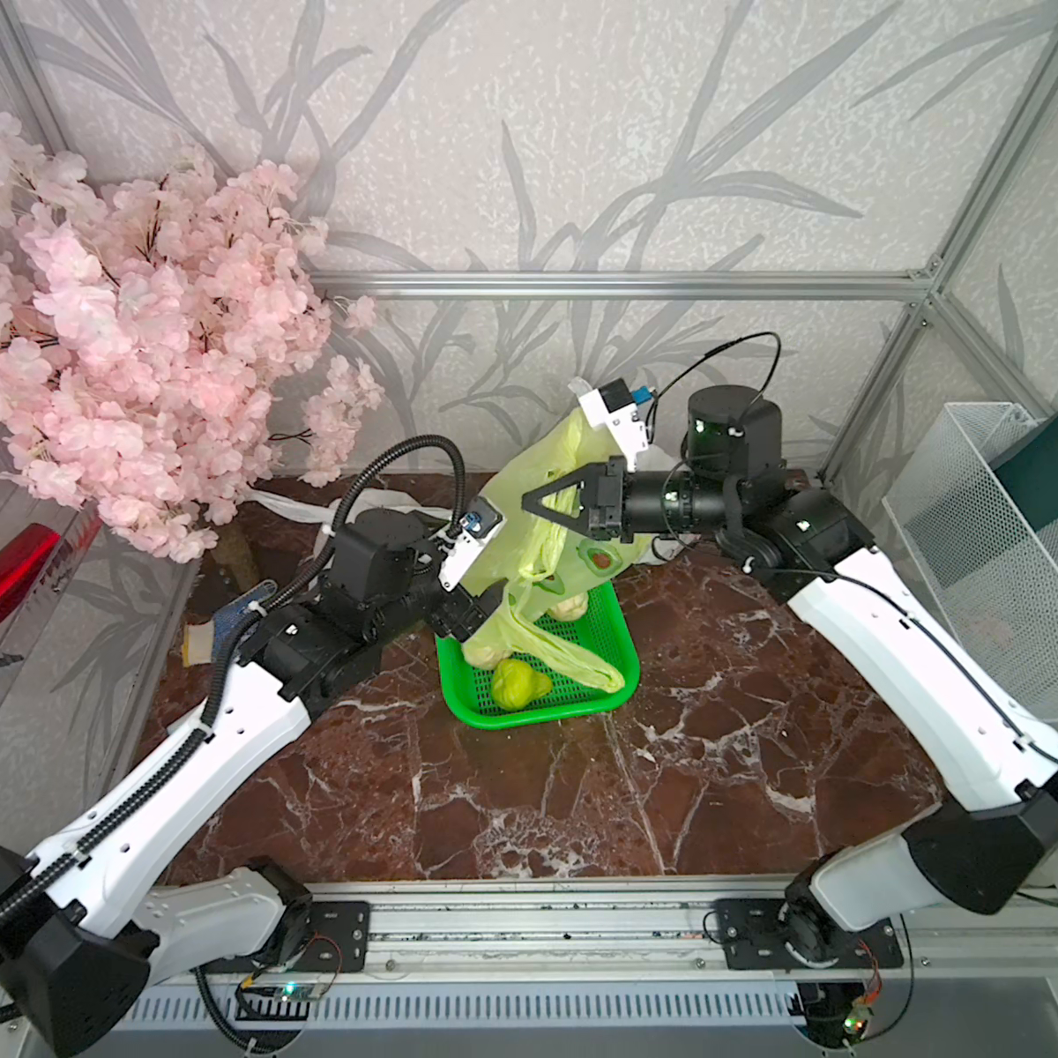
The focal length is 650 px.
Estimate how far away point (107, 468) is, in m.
0.616
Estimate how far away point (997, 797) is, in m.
0.412
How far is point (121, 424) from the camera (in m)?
0.579
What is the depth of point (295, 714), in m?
0.479
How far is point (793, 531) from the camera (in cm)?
48.3
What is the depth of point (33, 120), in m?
0.782
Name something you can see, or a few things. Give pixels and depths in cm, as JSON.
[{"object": "red spray bottle", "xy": [2, 579], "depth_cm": 64.0}, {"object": "pink cherry blossom tree", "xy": [120, 345], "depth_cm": 54.7}]
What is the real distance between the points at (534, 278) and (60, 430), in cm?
66.3
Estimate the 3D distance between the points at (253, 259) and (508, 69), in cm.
38.6
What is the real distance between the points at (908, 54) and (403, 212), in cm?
64.2
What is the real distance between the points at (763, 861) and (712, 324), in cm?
78.1
